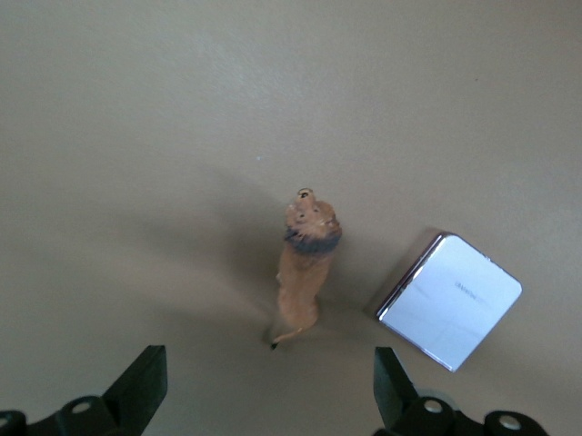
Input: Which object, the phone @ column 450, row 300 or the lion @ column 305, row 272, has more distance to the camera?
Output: The phone.
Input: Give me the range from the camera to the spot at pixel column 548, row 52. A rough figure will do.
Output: 255 mm, roughly.
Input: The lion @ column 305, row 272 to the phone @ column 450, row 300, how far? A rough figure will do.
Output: About 129 mm.
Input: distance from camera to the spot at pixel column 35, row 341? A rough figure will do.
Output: I'd say 288 mm.
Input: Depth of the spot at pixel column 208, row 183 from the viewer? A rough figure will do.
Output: 266 mm from the camera.
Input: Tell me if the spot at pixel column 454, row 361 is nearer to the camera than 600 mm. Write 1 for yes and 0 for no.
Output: 1
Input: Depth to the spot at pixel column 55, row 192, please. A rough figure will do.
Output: Looks like 264 mm.
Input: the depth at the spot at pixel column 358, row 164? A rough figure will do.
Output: Close to 266 mm.
